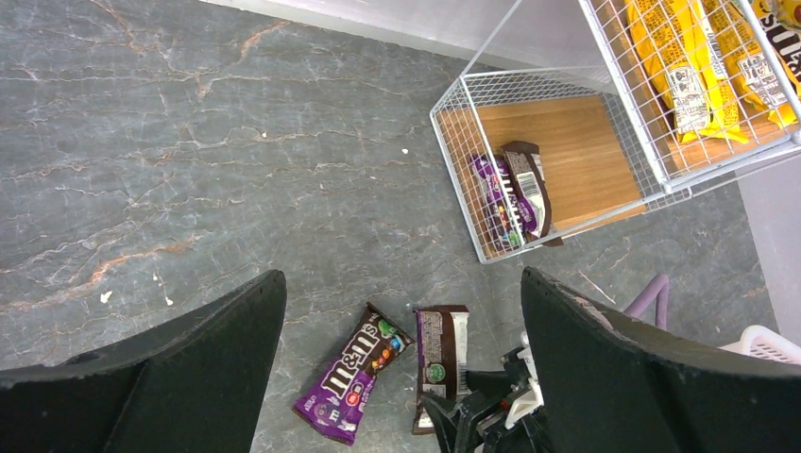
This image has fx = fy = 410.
How far are the tips of the gripper jaws from the purple candy bag seen at (329, 408)?
[1] 85 centimeters [2] 26 centimeters [3] 14 centimeters [4] 47 centimeters
Answer: 2
